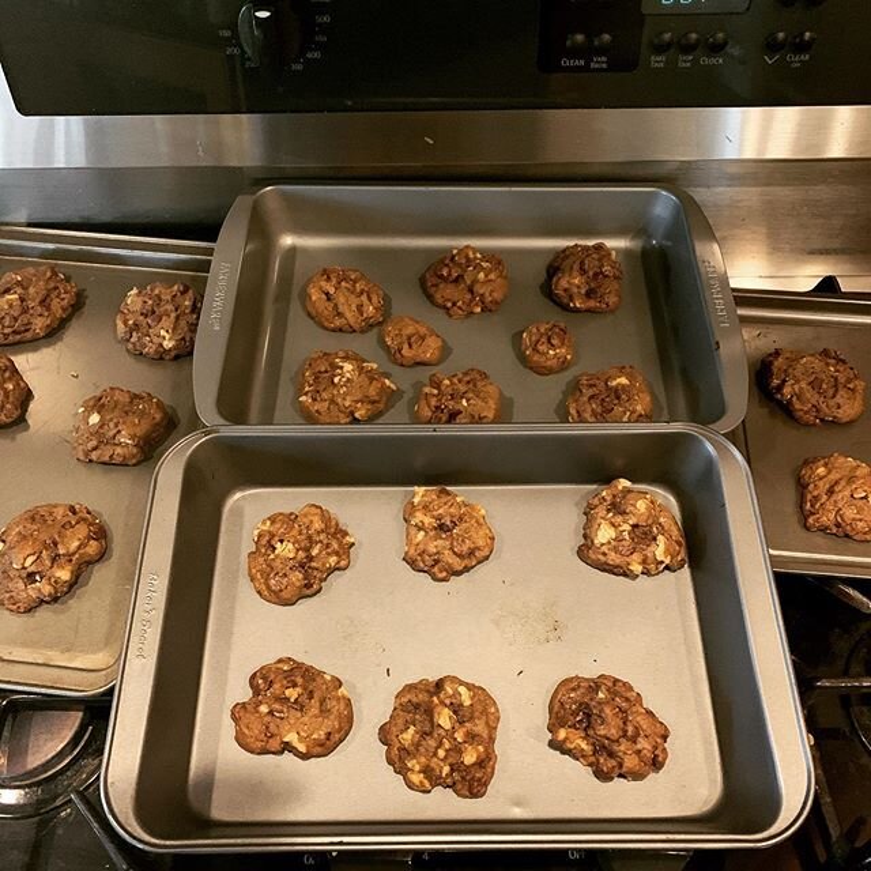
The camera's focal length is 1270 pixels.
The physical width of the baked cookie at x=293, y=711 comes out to 67mm.
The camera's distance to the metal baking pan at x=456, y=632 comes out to 731mm.
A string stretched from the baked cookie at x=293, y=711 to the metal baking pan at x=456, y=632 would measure 106mm.
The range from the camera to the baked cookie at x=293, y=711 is 685mm.
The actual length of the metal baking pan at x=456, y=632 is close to 370mm.
